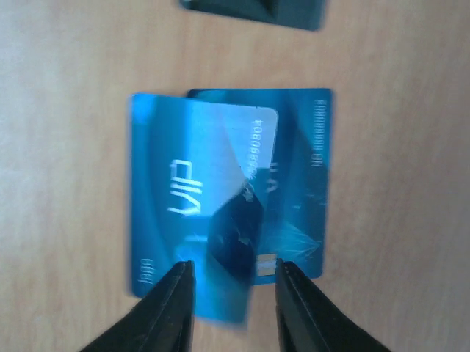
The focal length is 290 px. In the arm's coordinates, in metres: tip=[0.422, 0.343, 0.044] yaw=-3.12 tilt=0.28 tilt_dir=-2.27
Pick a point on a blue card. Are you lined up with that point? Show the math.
Blue card: pixel (201, 154)
Where the gripper would land: (222, 238)
Gap right in the image ≈ -0.008 m
Gap up in the image ≈ 0.036 m
Image right, in the arm's axes = (cos(yaw), sin(yaw)) = (cos(-3.12), sin(-3.12)) = (-1.000, -0.022)
Image up, in the arm's axes = (-sin(yaw), cos(yaw)) = (0.022, -1.000)
Move = gap right * image right + gap up * image up = -0.008 * (-1.000, -0.022) + 0.036 * (0.022, -1.000) = (0.009, -0.036) m
Target = tip + move = (0.422, 0.343) + (0.009, -0.036) = (0.431, 0.307) m
Distance to move = sqrt(0.009^2 + (-0.036)^2) = 0.037 m
Lined up (within 0.02 m)? 0.037 >= 0.02, so no
